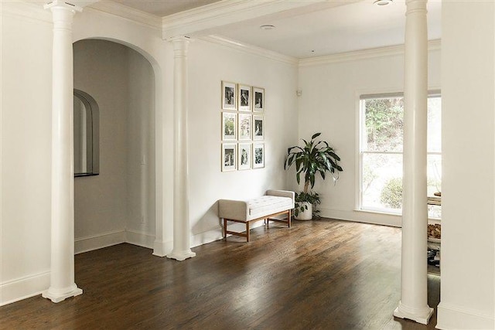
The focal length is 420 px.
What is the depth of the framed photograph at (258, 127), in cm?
662.1
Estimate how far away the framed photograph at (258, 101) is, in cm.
658.2
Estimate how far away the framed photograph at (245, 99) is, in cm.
627.0
